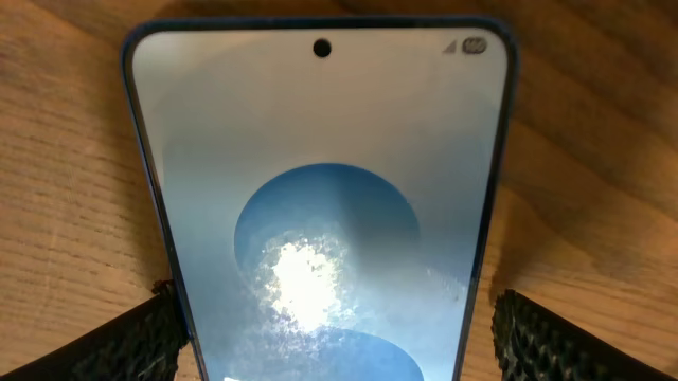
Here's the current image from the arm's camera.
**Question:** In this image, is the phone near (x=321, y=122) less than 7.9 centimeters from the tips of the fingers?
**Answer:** Yes.

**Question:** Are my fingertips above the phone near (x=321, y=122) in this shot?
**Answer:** No.

